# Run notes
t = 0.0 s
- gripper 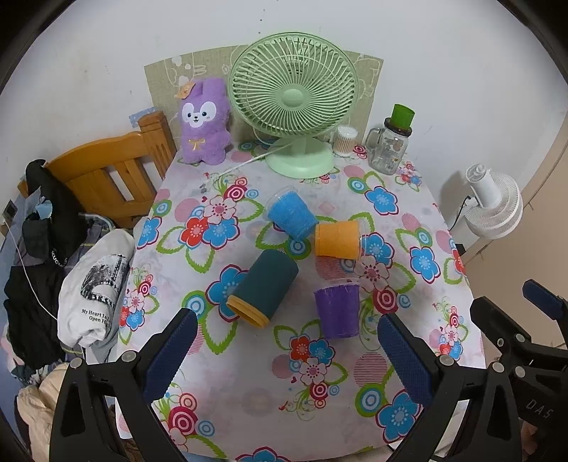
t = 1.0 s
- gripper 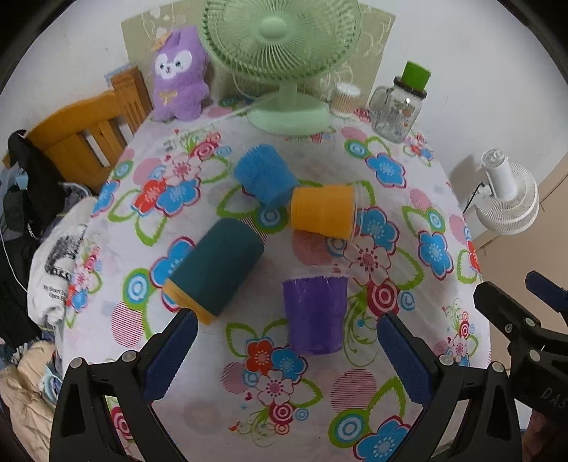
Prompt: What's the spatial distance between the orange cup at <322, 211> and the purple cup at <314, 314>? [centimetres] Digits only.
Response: 11.5

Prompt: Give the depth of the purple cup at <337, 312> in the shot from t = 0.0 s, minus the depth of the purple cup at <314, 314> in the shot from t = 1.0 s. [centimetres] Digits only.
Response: 8.8

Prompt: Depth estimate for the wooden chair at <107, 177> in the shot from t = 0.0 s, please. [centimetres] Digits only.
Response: 57.2

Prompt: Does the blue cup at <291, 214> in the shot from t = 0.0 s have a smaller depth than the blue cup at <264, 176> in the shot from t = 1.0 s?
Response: No.

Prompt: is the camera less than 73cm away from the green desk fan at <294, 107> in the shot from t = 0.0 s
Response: Yes.

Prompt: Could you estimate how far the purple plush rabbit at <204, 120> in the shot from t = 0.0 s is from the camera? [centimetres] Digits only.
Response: 42.5

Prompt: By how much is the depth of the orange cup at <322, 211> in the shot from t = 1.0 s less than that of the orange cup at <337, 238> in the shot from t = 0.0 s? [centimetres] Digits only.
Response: 10.2

